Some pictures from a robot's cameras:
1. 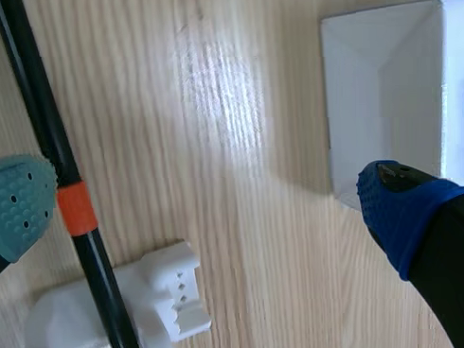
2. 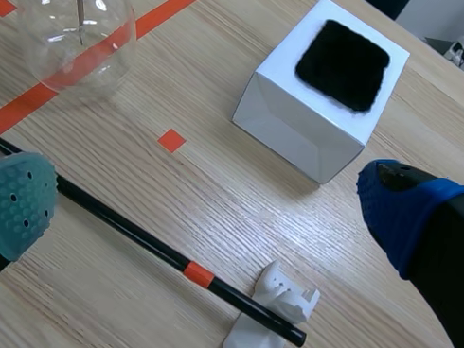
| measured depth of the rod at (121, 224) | 28.3 cm |
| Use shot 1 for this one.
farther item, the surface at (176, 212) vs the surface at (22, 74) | the surface at (176, 212) |
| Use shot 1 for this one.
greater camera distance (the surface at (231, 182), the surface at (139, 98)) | the surface at (231, 182) |
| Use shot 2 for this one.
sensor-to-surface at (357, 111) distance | 31.7 cm |
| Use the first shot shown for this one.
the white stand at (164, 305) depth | 18.0 cm |
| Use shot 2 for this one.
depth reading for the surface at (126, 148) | 33.4 cm |
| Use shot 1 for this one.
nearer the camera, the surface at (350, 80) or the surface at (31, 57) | the surface at (31, 57) |
